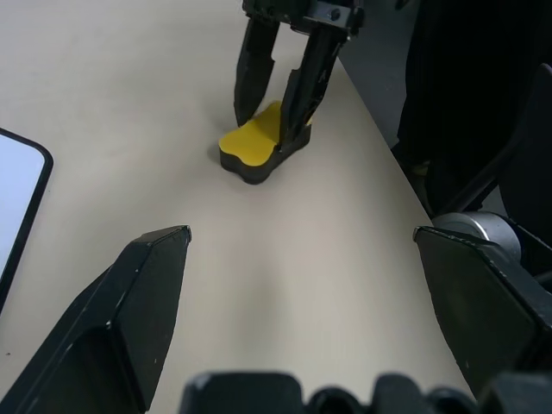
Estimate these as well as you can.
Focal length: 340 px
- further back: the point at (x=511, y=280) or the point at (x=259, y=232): point at (x=259, y=232)
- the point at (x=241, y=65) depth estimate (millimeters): 229
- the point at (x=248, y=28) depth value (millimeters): 221
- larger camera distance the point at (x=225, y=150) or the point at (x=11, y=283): point at (x=225, y=150)
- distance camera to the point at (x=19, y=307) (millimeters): 167
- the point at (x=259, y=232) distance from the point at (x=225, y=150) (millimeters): 57
